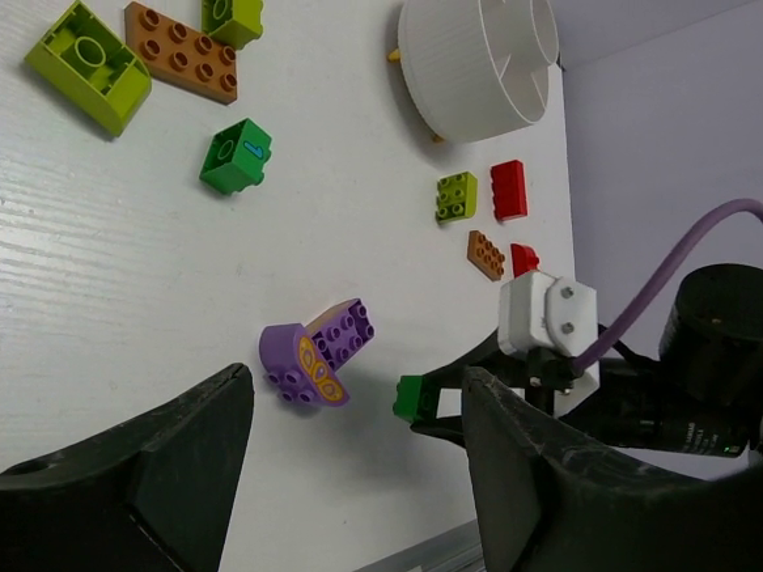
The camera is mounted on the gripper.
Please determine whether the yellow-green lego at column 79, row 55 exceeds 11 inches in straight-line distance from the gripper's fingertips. no
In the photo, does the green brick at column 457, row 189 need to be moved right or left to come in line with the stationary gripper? left
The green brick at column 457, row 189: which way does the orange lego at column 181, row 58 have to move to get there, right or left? right
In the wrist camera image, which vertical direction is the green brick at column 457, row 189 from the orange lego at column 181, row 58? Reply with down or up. down
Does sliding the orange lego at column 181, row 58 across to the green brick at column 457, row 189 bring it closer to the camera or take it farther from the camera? farther
